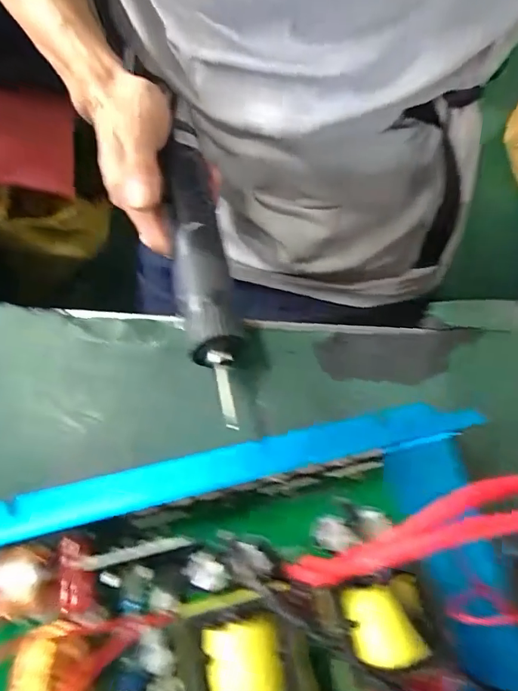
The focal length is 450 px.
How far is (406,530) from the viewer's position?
0.141 meters

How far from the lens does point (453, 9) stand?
0.248 m

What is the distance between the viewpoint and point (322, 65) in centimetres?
29.5

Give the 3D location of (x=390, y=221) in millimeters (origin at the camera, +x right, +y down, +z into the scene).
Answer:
(113, -107, 391)

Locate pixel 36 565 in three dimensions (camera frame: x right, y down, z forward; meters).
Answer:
(-0.095, 0.094, 0.195)

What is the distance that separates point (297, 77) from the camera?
309 millimetres

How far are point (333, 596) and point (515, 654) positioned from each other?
95 millimetres

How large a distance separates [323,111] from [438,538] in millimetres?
280

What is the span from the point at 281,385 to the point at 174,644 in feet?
0.452

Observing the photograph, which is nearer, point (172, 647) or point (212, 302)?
point (172, 647)

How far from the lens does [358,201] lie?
39.3cm

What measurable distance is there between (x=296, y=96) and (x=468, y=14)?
11.3cm

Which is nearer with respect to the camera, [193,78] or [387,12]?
[387,12]

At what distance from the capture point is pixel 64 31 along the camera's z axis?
0.317 meters

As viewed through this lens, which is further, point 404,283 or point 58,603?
point 404,283

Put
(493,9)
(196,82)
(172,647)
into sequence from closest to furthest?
(172,647)
(493,9)
(196,82)

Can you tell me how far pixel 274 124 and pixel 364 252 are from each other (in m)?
0.133

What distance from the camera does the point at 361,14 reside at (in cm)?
26.2

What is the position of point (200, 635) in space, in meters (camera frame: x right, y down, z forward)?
(-0.024, 0.119, 0.186)

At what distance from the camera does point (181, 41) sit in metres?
0.325

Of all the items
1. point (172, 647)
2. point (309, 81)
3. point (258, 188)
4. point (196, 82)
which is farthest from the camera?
point (258, 188)

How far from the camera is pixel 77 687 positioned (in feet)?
0.582
